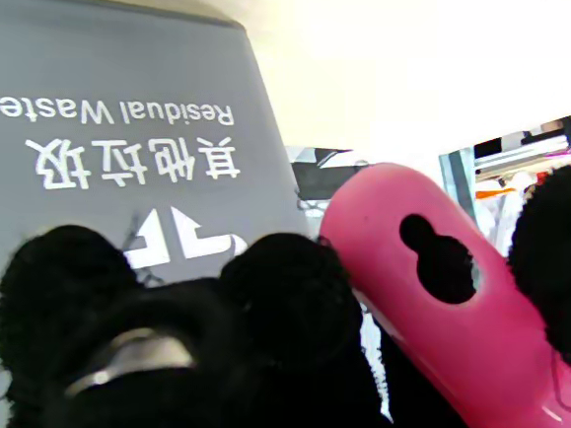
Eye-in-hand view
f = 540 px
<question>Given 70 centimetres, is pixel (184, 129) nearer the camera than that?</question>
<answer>yes</answer>
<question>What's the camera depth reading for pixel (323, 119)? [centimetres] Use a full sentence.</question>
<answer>Seen from the camera, pixel (323, 119) lies at a depth of 58.4 centimetres.</answer>
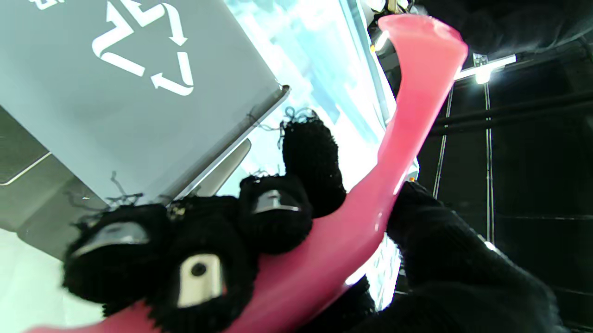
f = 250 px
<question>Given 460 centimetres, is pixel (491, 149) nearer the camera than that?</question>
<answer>yes</answer>
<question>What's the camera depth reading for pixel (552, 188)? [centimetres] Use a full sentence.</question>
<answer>Seen from the camera, pixel (552, 188) lies at a depth of 224.9 centimetres.</answer>
